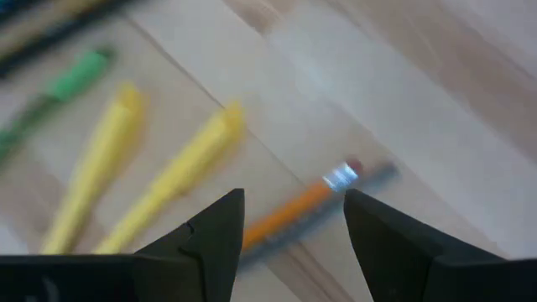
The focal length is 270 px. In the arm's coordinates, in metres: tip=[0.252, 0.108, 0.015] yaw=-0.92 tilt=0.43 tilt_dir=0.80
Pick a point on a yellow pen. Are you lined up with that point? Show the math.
Yellow pen: pixel (221, 132)
Where the gripper would land: (293, 193)
Gap right in the image ≈ -0.039 m
Gap up in the image ≈ 0.032 m
Image right, in the arm's axes = (cos(yaw), sin(yaw)) = (cos(-0.92), sin(-0.92)) = (0.606, -0.796)
Image up, in the arm's axes = (-sin(yaw), cos(yaw)) = (0.796, 0.606)
Move = gap right × image right + gap up × image up = -0.039 × (0.606, -0.796) + 0.032 × (0.796, 0.606) = (0.002, 0.050) m
Goal = tip + move = (0.252, 0.108) + (0.002, 0.050) = (0.254, 0.158) m
Distance to move = √(0.002² + 0.050²) = 0.050 m
Lined up (within 0.02 m)? 0.050 ≥ 0.02, so no
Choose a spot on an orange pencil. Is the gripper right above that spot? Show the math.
Orange pencil: pixel (336, 180)
Where the gripper would land: (293, 193)
Gap right in the image ≈ 0.023 m
Gap up in the image ≈ 0.007 m
Image right, in the arm's axes = (cos(yaw), sin(yaw)) = (cos(-0.92), sin(-0.92)) = (0.606, -0.796)
Image up, in the arm's axes = (-sin(yaw), cos(yaw)) = (0.796, 0.606)
Move = gap right × image right + gap up × image up = 0.023 × (0.606, -0.796) + 0.007 × (0.796, 0.606) = (0.020, -0.014) m
Goal = tip + move = (0.252, 0.108) + (0.020, -0.014) = (0.272, 0.094) m
Distance to move = √(0.020² + (-0.014)²) = 0.024 m
Lined up (within 0.02 m)? 0.024 ≥ 0.02, so no
